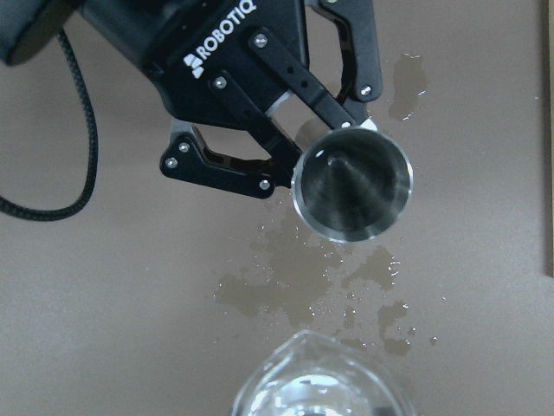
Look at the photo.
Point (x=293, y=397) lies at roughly 39.6 cm from the camera.
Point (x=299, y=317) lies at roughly 39.2 cm from the camera.
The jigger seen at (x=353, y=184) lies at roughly 18.6 cm from the camera.
